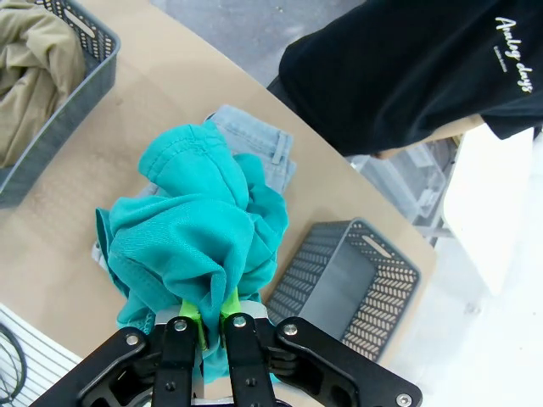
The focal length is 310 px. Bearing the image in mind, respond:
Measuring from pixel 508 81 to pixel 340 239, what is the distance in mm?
365

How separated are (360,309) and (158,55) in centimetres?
64.7

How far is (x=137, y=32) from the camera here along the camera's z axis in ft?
1.481

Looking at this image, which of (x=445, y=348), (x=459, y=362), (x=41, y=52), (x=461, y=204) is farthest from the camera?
(x=445, y=348)

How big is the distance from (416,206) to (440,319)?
0.740m

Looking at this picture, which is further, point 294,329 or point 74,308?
point 74,308

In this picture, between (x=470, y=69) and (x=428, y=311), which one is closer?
(x=470, y=69)

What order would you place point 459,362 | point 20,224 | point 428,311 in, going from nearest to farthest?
point 20,224 → point 459,362 → point 428,311

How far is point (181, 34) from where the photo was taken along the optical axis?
0.484m

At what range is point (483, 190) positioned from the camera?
0.893 meters

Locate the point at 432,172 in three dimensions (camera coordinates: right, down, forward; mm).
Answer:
(1116, -264, 1943)

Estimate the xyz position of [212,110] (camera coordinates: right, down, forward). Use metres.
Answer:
(-0.105, -0.175, 0.513)

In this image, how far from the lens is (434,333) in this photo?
155.8 centimetres

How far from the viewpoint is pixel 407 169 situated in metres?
1.863

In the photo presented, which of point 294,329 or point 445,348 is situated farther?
point 445,348

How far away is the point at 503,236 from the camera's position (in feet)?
3.214

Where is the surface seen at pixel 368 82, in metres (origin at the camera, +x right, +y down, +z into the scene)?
(0.172, -0.229, 0.500)

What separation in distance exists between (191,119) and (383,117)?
34.8 cm

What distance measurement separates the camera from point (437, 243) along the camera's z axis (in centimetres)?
197.1

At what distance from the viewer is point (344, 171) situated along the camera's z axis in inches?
24.61

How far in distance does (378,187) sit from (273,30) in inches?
42.98

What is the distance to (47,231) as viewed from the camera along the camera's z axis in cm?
40.2

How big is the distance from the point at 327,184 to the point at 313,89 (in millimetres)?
208
